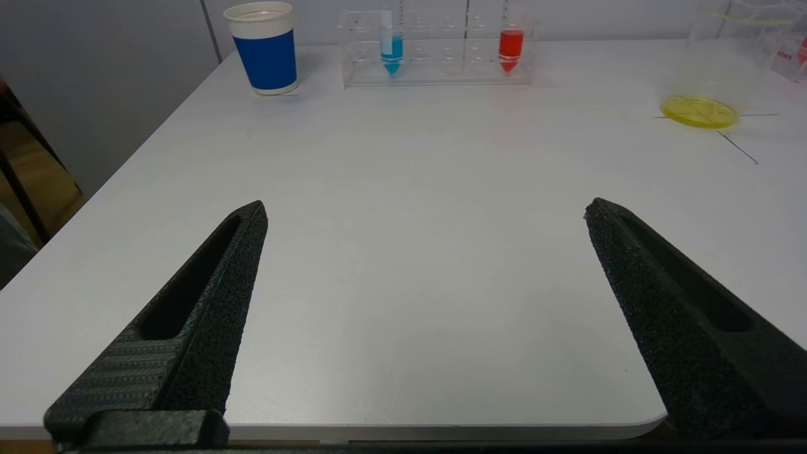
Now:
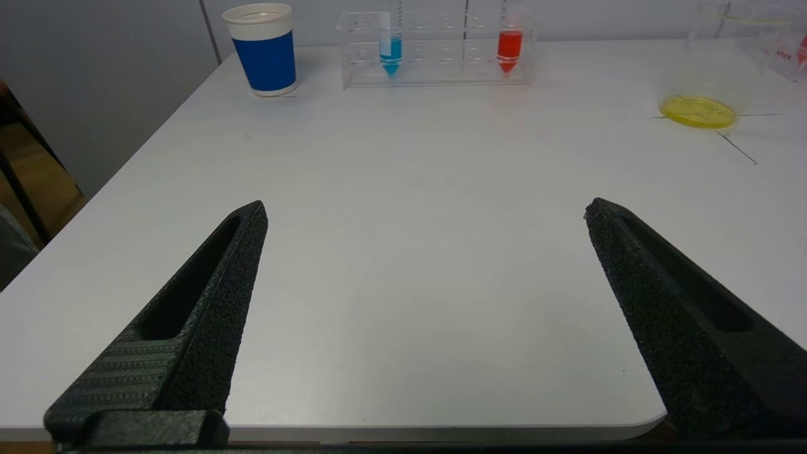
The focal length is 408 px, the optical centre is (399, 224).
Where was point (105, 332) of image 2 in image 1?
[106, 331]
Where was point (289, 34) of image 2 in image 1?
[290, 32]
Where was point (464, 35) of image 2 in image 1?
[465, 34]
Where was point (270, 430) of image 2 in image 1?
[271, 429]
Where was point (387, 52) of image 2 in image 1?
[388, 51]
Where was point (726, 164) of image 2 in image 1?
[727, 164]
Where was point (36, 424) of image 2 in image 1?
[36, 422]
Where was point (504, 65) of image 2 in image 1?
[505, 65]
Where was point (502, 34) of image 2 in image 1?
[503, 33]
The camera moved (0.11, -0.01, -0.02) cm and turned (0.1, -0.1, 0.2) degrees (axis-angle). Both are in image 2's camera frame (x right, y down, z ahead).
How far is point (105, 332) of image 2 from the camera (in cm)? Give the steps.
In image 1: (106, 331)
Lens distortion: small
Corrected for the turn = (106, 331) rotated by (-0.1, 0.1, -0.2) degrees = (107, 333)
Shift in x = 107 - 105 = 2 px, too small to triangulate
Estimated depth: about 26.4 cm
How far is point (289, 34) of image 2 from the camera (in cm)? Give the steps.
In image 1: (290, 32)
Lens distortion: small
Corrected for the turn = (290, 32) rotated by (-0.1, 0.1, -0.2) degrees = (290, 33)
Shift in x = 290 - 289 = 1 px, too small to triangulate
Estimated depth: about 47.8 cm
